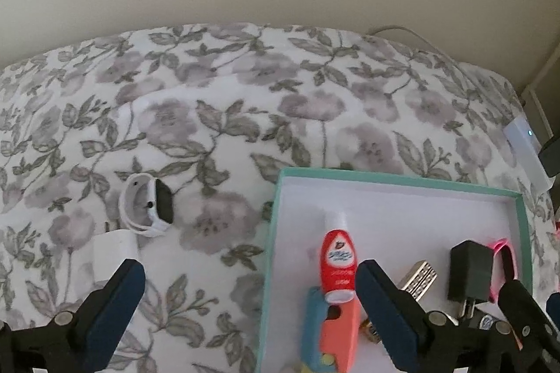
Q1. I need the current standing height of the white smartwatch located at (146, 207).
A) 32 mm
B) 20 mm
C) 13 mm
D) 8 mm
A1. A)

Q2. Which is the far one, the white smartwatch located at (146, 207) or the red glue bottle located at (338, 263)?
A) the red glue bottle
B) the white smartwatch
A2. B)

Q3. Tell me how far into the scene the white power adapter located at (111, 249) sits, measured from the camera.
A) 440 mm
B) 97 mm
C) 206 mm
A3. C)

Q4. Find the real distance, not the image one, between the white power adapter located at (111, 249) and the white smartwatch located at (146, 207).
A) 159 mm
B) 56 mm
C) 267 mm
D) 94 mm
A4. B)

